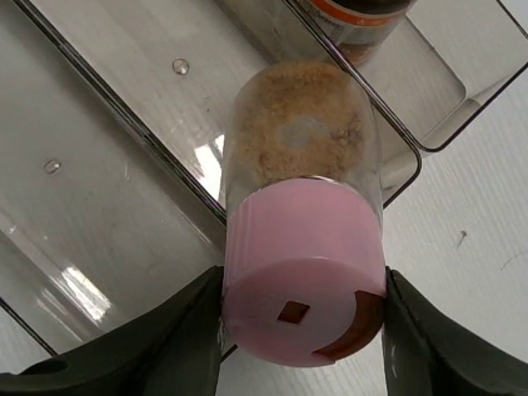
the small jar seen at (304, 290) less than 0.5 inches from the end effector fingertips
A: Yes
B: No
B: No
